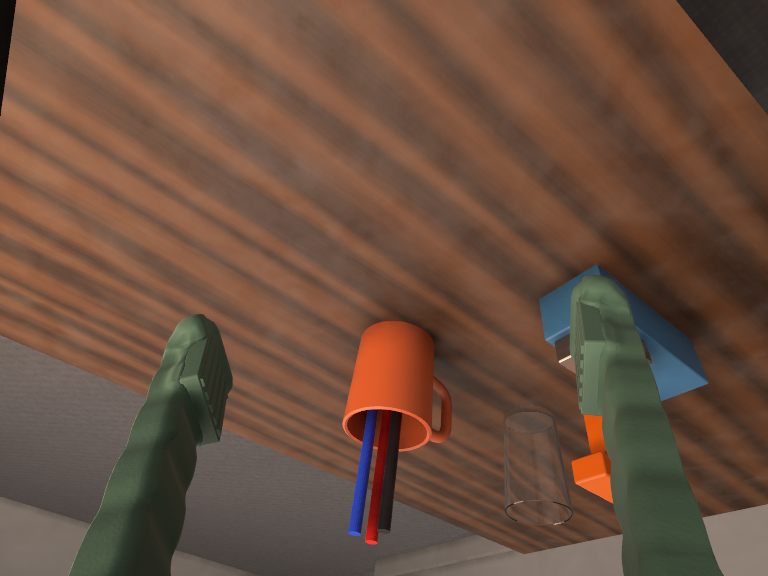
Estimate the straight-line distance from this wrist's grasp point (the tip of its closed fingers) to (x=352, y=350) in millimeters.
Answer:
344

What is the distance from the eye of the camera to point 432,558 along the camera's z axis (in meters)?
3.30

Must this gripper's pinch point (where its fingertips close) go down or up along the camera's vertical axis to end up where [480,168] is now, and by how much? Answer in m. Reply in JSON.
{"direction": "up", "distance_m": 0.102}

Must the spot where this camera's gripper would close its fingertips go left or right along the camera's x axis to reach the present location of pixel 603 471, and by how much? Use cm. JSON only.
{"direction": "right", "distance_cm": 14.8}

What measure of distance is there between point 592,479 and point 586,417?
0.213 feet

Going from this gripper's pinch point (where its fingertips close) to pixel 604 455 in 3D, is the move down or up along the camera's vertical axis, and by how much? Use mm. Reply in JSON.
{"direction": "down", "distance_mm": 102}

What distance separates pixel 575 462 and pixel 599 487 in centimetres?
2.2

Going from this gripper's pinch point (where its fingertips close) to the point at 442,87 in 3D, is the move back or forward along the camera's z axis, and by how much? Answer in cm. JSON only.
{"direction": "forward", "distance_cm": 12.7}

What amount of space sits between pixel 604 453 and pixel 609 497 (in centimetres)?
3.9

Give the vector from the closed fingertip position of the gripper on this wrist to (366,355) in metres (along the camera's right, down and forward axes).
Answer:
(-0.020, 0.046, 0.270)

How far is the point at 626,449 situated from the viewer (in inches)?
3.78

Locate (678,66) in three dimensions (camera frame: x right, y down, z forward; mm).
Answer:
(172, -130, 278)

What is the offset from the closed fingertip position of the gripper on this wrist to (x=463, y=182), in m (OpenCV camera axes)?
(0.055, -0.095, 0.174)

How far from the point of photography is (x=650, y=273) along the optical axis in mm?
390

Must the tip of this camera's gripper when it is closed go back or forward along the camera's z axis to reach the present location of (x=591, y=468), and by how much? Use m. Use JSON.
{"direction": "forward", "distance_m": 0.160}

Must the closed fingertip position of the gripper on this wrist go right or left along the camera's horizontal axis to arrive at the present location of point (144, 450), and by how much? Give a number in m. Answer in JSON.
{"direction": "left", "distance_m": 0.061}

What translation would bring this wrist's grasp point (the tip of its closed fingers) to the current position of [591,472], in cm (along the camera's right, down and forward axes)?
(14.3, 11.3, 15.8)

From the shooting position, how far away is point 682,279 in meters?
0.39

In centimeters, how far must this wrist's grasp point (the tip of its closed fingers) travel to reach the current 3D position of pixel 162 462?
8.8

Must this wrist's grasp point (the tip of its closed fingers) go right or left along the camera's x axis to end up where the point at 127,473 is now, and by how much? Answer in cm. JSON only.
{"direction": "left", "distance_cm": 6.1}
